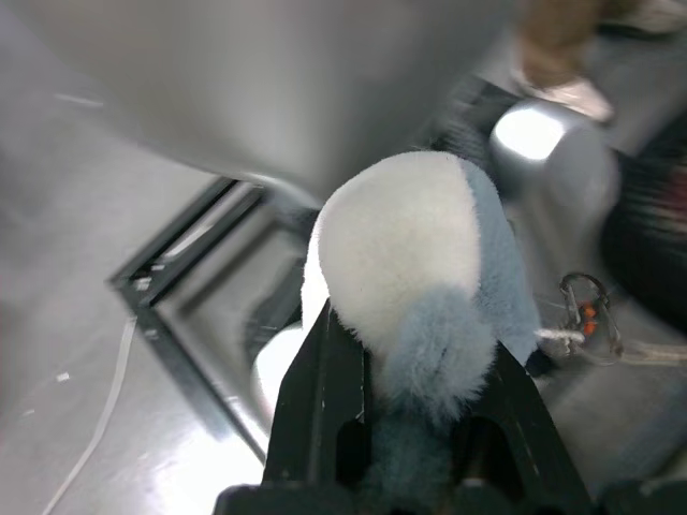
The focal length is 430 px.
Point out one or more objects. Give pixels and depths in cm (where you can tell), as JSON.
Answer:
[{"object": "thin chain", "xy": [586, 321]}, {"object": "grey-white plush charm", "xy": [402, 236], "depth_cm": 7.7}]

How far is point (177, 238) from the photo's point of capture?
3.064ft

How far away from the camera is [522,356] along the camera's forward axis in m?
0.087

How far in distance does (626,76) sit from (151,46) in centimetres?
116.3

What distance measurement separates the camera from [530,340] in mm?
89

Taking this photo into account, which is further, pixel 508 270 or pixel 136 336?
pixel 136 336

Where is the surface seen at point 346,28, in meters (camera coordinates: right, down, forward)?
(0.002, -0.073, 0.137)

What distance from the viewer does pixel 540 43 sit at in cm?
94.3

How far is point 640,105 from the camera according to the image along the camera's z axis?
3.079 ft

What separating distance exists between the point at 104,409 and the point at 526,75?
1.200m

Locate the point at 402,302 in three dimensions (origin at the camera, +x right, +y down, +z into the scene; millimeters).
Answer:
(10, 7, 70)

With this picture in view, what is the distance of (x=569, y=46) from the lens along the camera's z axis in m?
0.951

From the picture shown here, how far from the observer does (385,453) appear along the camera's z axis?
0.210ft

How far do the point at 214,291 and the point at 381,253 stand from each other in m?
0.880

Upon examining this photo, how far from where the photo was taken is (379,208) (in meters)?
0.082

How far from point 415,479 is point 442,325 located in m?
0.023

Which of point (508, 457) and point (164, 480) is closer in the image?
point (508, 457)
